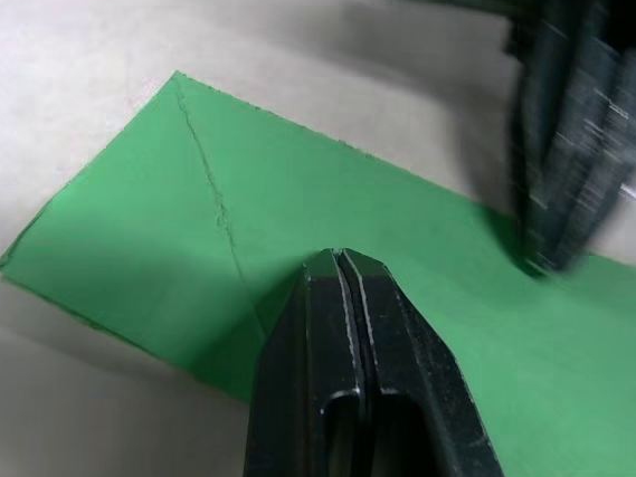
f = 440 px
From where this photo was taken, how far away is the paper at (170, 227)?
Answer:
10.0cm
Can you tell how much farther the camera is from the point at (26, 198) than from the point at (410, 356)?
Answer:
4.0cm
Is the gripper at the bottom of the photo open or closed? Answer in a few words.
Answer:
Closed, or nearly so
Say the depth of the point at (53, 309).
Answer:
8.9cm
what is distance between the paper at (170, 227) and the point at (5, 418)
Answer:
4.9cm
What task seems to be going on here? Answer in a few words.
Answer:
Handling or folding a creased sheet
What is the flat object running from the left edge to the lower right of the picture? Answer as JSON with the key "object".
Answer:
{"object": "green paper"}
